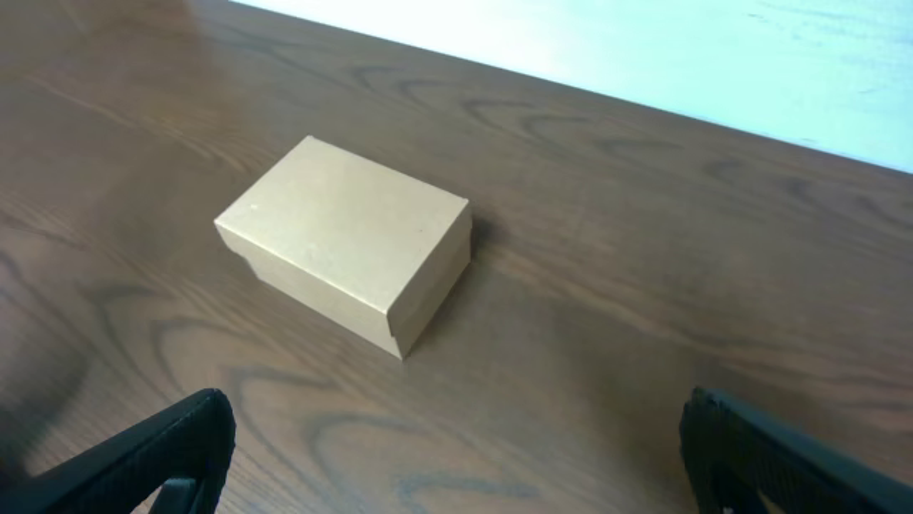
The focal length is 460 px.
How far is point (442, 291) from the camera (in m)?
0.463
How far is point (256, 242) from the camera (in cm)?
40.3
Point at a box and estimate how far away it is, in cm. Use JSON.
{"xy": [347, 233], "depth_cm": 40.3}
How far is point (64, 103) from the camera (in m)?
0.707
